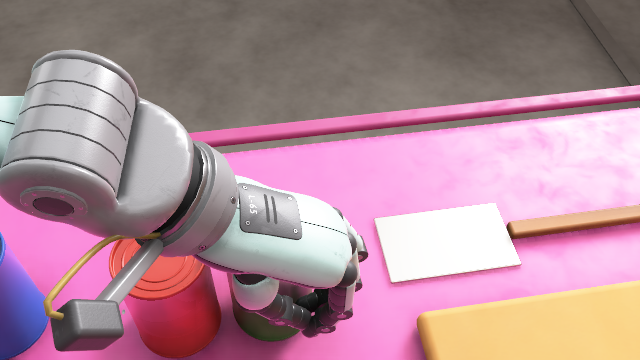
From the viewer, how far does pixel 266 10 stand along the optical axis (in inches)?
81.29

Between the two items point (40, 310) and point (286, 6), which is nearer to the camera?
point (40, 310)

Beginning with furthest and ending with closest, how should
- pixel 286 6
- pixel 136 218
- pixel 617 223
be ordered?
pixel 286 6, pixel 617 223, pixel 136 218

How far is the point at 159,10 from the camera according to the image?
205.3cm

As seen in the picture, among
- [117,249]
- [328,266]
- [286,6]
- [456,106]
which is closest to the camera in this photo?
[328,266]

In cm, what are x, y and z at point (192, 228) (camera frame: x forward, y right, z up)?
(31.2, -6.5, -2.5)

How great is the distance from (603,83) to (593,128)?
4.465ft

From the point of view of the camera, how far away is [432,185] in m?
0.60

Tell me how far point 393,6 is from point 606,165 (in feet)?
5.19

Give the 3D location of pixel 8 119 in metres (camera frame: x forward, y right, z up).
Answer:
(0.281, -0.143, 0.028)

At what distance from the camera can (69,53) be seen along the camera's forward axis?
284 mm

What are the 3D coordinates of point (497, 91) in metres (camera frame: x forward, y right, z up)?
(1.834, 0.532, 0.265)

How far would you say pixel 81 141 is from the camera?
264 millimetres

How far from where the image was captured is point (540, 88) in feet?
6.06

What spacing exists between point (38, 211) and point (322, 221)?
0.539 ft

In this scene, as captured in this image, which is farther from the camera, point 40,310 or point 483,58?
point 483,58

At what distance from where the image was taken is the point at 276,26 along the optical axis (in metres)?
2.01

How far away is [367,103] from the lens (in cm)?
179.1

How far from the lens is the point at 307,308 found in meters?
0.45

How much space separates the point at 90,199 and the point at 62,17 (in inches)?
77.92

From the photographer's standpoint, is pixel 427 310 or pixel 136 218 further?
pixel 427 310

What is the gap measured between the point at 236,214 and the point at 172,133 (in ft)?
0.20

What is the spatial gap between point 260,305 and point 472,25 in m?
1.84
